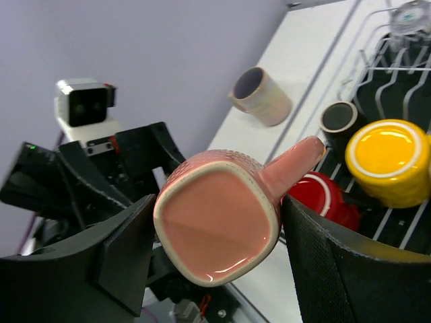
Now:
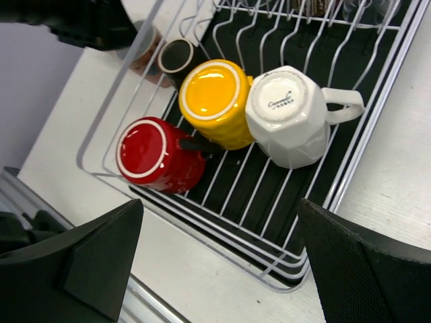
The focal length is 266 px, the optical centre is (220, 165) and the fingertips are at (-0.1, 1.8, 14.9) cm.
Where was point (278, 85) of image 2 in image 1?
out of view
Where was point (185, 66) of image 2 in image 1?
[349, 127]
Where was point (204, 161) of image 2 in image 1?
[362, 218]
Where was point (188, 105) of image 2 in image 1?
[359, 162]
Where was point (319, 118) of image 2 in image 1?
out of view
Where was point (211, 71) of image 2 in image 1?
[383, 131]
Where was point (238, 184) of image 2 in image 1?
[408, 246]
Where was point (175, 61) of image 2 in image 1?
[337, 122]
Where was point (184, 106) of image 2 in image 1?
[353, 163]
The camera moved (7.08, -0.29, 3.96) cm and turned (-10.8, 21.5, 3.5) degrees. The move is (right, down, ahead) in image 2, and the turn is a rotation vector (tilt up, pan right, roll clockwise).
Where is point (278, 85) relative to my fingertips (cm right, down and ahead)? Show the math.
Match in image 1: out of view, so can't triangulate
Depth by eye ≈ 23.3 cm
Right of the camera = (x - centre x) × depth / focal length = (278 - 220) × 23.3 / 266 = 5.1 cm
Down from the camera = (y - centre y) × depth / focal length = (85 - 165) × 23.3 / 266 = -7.0 cm
From the fingertips = (right, down, depth) - fingertips = (5.1, -7.0, 23.3) - (-0.1, 1.8, 14.9) = (5.2, -8.8, 8.4) cm
Between the fingers? no
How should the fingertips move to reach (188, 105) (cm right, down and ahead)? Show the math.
Match in image 1: (359, 162)
Lens distortion: small
Corrected for the turn = (359, 162) rotated by (10.8, -21.5, -3.5) degrees = (248, 109)
Shift in x = 248 - 188 = 60 px
Pixels from centre = 248 - 220 = 28 px
Depth = (focal length × move right - pixels from centre × move ahead) / shift = (266 × 7.08 - 28 × 3.96) / 60 = (1883.28 - 110.88) / 60 = 1772.4 / 60 = 29.5 cm
Right of the camera = (x - centre x) × depth / focal length = (188 - 220) × 29.5 / 266 = -3.5 cm
Down from the camera = (y - centre y) × depth / focal length = (105 - 165) × 29.5 / 266 = -6.7 cm
From the fingertips = (right, down, depth) - fingertips = (-3.5, -6.7, 29.5) - (-0.1, 1.8, 14.9) = (-3.4, -8.5, 14.6) cm
Between the fingers? no
